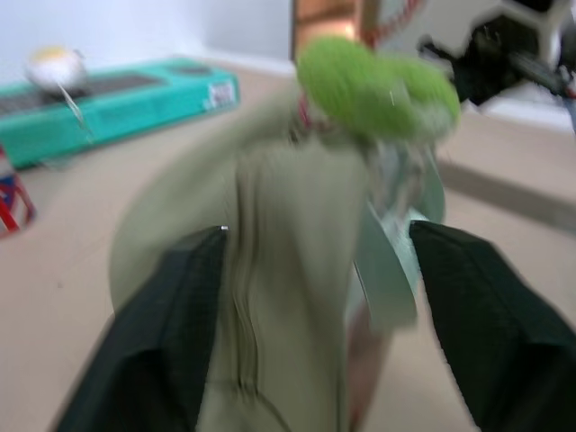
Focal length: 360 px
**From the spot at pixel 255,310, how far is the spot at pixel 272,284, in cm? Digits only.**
1.0

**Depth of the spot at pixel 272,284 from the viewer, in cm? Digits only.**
10.7

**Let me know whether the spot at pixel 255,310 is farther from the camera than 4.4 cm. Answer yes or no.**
Yes.

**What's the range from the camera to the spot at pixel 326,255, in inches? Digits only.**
3.9

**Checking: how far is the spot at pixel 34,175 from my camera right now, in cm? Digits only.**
39.4

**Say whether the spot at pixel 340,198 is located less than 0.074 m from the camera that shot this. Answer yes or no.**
No.

